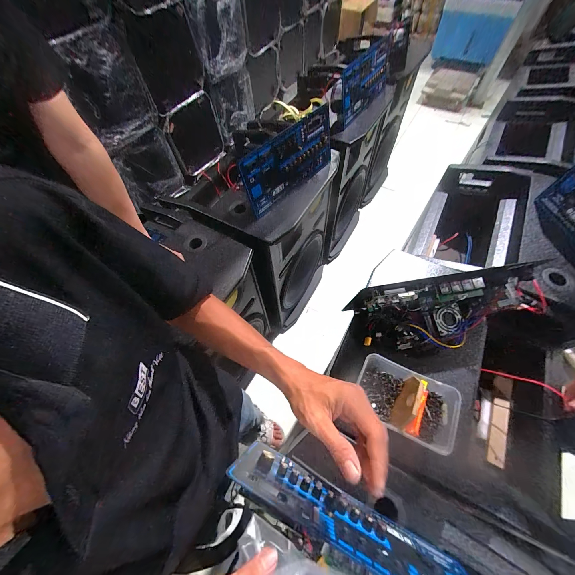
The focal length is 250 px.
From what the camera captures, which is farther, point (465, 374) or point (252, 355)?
point (465, 374)

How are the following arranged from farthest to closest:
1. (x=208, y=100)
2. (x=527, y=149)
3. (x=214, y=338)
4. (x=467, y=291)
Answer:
1. (x=208, y=100)
2. (x=527, y=149)
3. (x=467, y=291)
4. (x=214, y=338)

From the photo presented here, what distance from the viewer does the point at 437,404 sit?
1.566ft

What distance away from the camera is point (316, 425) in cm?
26.5

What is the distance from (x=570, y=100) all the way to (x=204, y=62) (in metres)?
1.57

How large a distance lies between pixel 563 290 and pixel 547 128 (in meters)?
0.88

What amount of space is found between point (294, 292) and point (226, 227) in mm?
574

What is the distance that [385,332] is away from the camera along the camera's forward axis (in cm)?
57.2

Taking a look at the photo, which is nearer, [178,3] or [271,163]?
[271,163]

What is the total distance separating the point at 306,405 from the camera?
276 mm

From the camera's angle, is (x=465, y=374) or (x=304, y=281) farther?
(x=304, y=281)

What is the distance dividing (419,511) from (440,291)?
39.4cm

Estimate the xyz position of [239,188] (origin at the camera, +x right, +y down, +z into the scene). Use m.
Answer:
(-0.141, -0.290, 0.735)

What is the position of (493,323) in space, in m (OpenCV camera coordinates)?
(0.575, 0.101, 0.699)

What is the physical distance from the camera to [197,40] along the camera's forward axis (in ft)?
3.68

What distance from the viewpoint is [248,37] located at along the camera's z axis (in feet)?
4.91

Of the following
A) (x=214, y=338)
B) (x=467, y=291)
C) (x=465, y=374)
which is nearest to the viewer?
(x=214, y=338)

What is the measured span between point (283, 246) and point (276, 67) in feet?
4.17

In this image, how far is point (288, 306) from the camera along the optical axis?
127.3 centimetres

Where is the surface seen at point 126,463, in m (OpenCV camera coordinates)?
(-0.143, 0.157, 0.223)

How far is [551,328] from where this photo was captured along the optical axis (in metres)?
0.64

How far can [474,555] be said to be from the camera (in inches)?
18.46

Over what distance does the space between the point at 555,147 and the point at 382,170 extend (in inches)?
36.07
